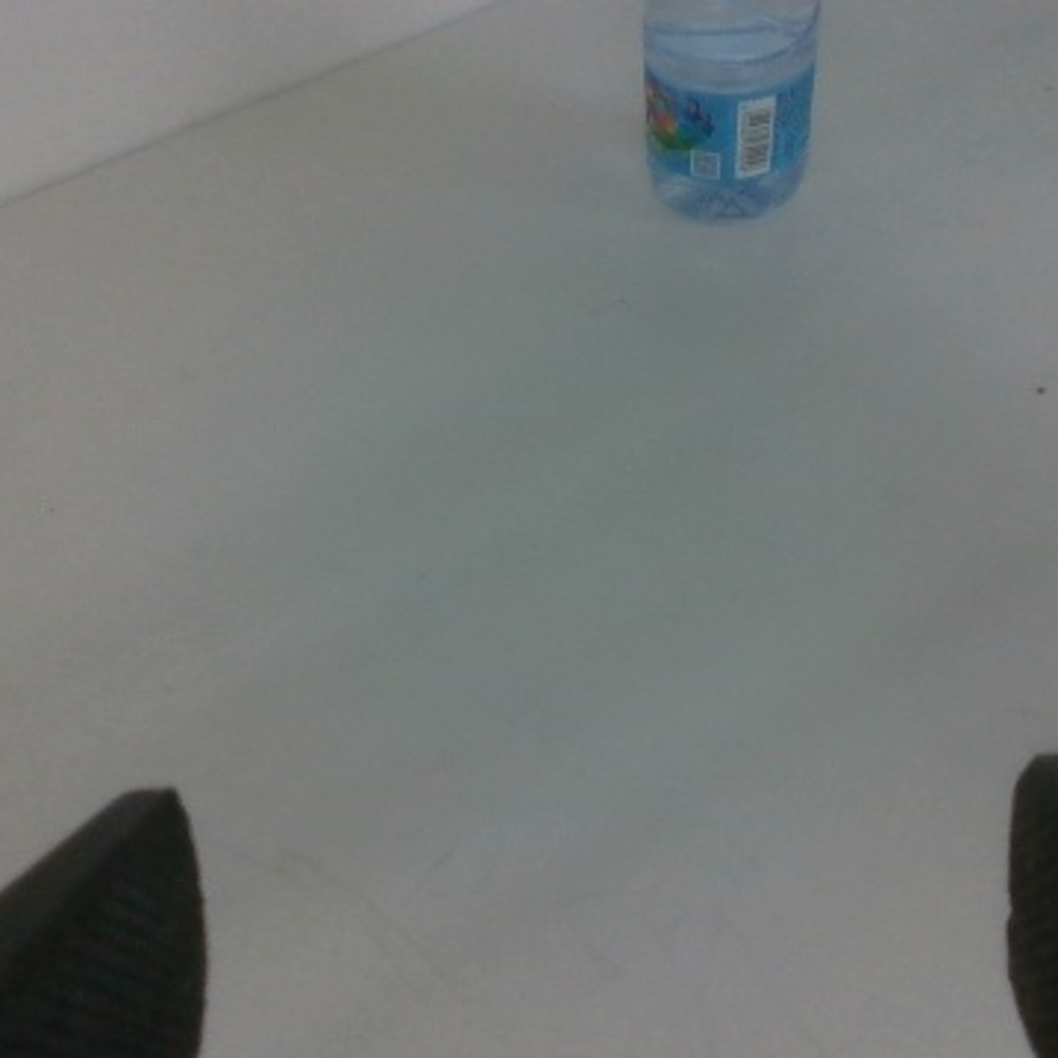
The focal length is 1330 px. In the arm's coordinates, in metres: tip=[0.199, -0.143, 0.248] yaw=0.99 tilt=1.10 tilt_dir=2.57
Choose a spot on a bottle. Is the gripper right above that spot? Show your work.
Bottle: pixel (730, 48)
Going straight down, the gripper lands: below the image
Error right in the image ≈ 0.052 m
Error up in the image ≈ 0.388 m
Image right, in the arm's axes = (cos(yaw), sin(yaw)) = (cos(0.99), sin(0.99)) = (0.549, 0.836)
Image up, in the arm's axes = (-sin(yaw), cos(yaw)) = (-0.836, 0.549)
Move = error right × image right + error up × image up = 0.052 × (0.549, 0.836) + 0.388 × (-0.836, 0.549) = (-0.296, 0.256) m
New position = tip + move = (0.199, -0.143) + (-0.296, 0.256) = (-0.097, 0.113) m
Length of the move = √((-0.296)² + 0.256²) = 0.391 m
Lined up (within 0.02 m)? 0.391 ≥ 0.02, so no
